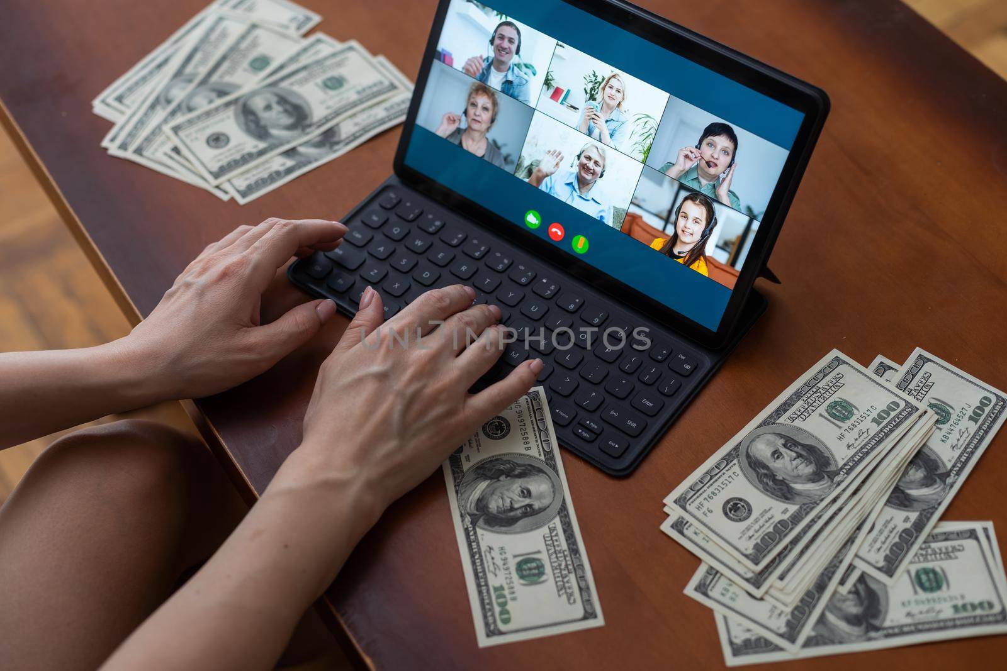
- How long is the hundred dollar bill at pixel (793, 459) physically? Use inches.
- 5.8 in or so.
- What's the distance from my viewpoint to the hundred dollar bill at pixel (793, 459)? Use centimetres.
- About 75.3 cm.
